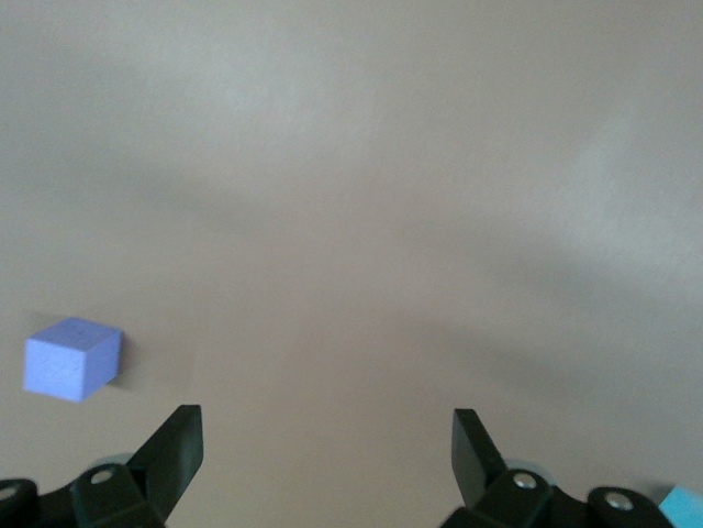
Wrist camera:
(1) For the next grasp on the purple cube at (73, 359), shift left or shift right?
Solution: Left, that's it.
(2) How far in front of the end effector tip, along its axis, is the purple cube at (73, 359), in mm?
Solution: That'd be 255mm.
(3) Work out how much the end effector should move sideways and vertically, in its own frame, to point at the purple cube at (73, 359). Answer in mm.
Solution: You'd move 273mm left and 51mm down.
